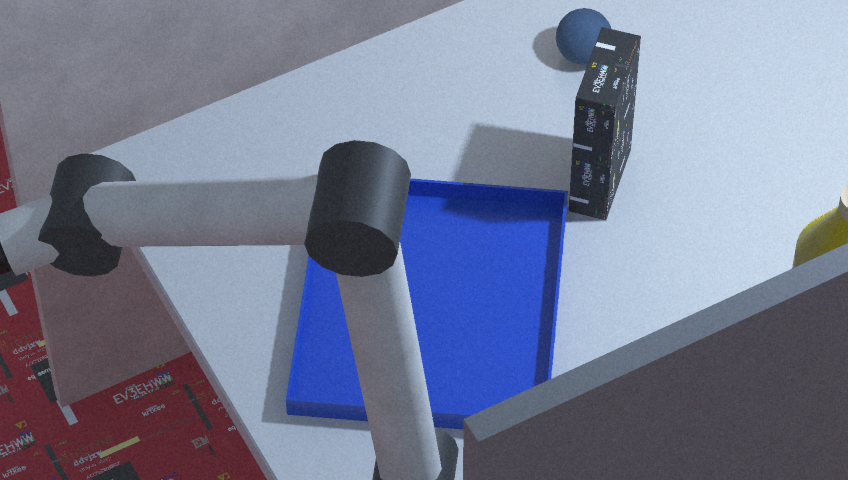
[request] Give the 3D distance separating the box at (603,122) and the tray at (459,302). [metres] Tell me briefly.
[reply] Best guess: 0.22 metres.
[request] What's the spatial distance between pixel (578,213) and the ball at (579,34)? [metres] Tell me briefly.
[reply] Close to 0.19 metres.
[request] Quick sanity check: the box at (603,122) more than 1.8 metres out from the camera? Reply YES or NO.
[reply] YES
